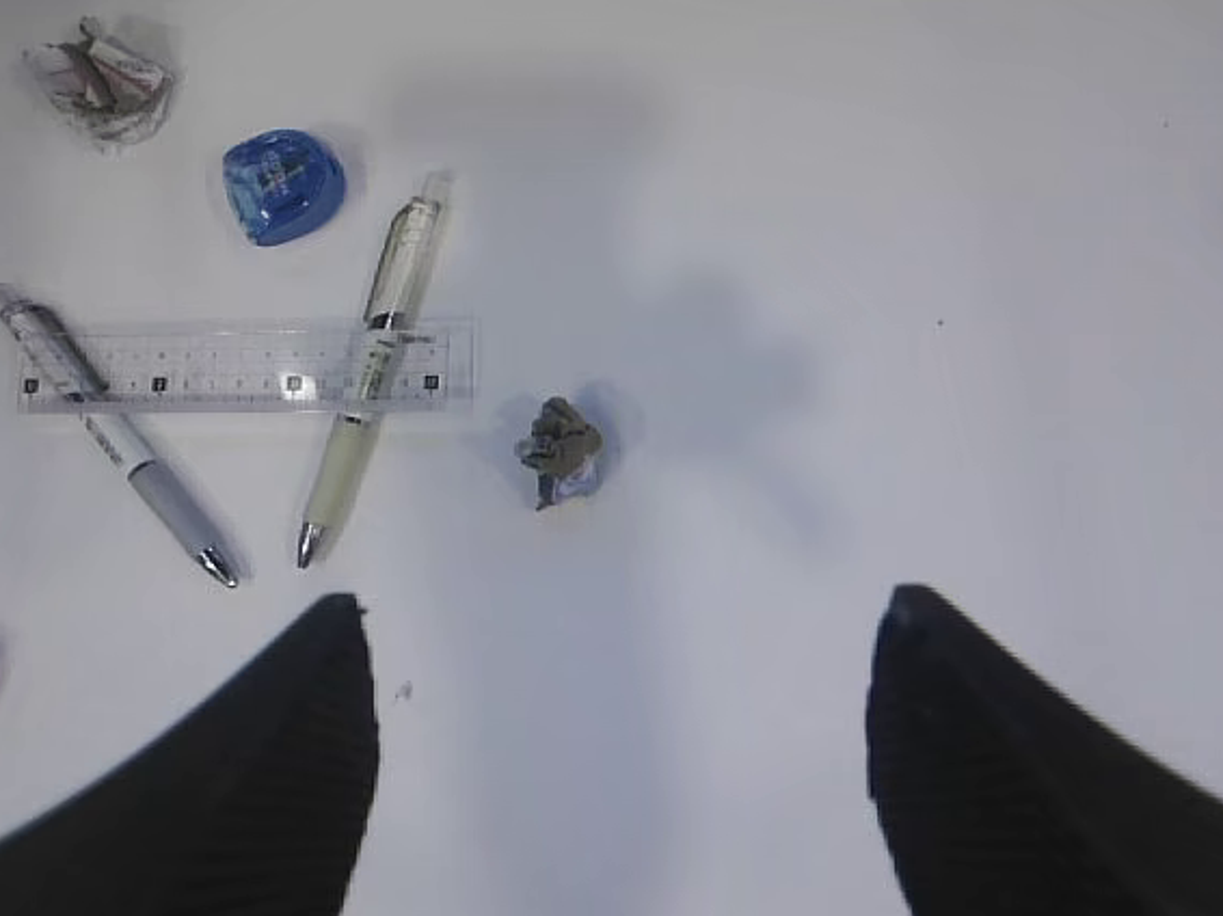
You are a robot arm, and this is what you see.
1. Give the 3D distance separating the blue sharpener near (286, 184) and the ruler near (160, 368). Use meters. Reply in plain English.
Going straight from the blue sharpener near (286, 184) to the ruler near (160, 368) covers 0.083 m.
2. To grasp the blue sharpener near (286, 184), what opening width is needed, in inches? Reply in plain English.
The real width of the blue sharpener near (286, 184) is roughly 1.6 in.
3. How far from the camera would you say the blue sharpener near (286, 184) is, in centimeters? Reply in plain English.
Seen from the camera, the blue sharpener near (286, 184) lies at a depth of 38.3 cm.
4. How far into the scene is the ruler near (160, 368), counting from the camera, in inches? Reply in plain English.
The ruler near (160, 368) lies at roughly 15.5 in from the camera.
